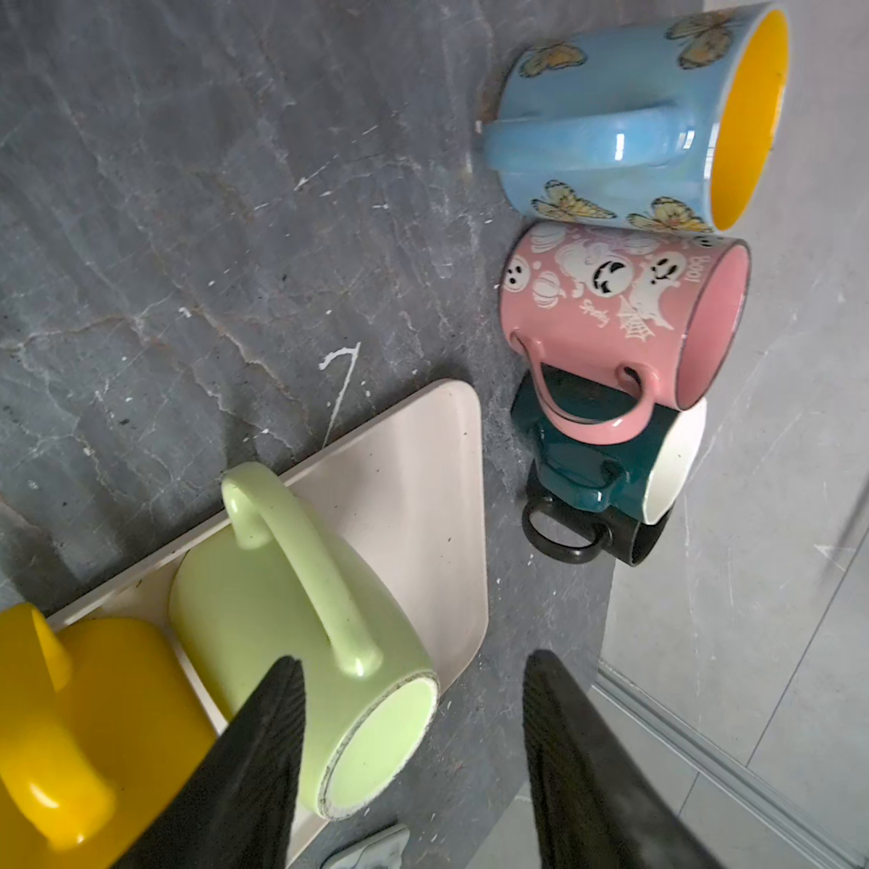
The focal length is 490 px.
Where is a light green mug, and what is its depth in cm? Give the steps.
Pixel: (294, 602)
Opposite edges: (210, 537), (401, 768)
Span in the image = sqrt((401 - 210)^2 + (768 - 537)^2) = 300 px
Actual span: about 11.5 cm
Distance = focal length * actual span / span in the image = 490 * 11.5 / 300 = 18.8 cm
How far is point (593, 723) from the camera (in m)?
0.070
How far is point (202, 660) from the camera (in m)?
0.191
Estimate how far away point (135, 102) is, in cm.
15.6
